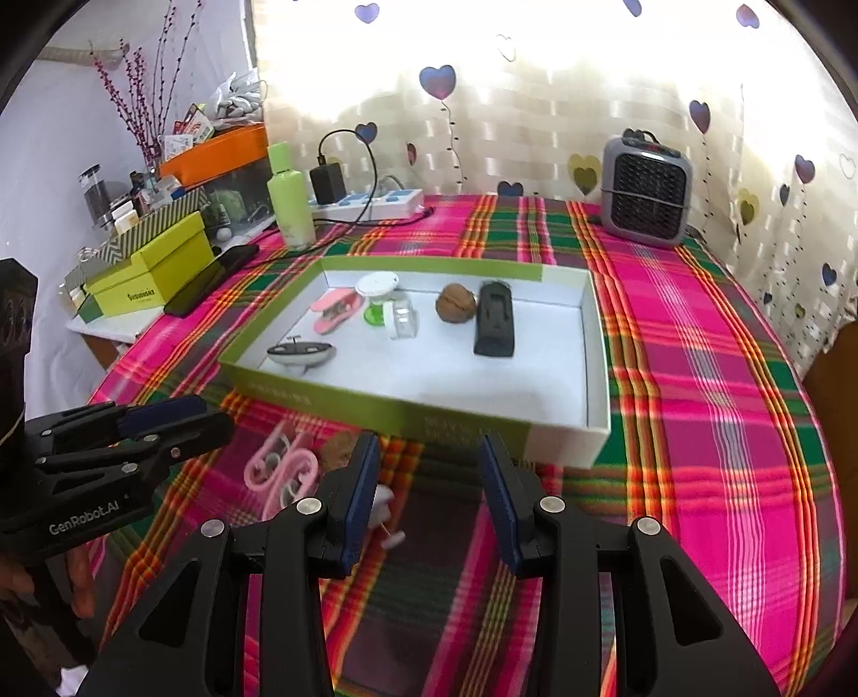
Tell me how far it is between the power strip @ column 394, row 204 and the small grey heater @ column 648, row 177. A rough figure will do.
~0.34 meters.
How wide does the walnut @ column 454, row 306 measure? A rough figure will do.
~0.03 meters.
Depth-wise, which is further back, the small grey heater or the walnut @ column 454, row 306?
The small grey heater.
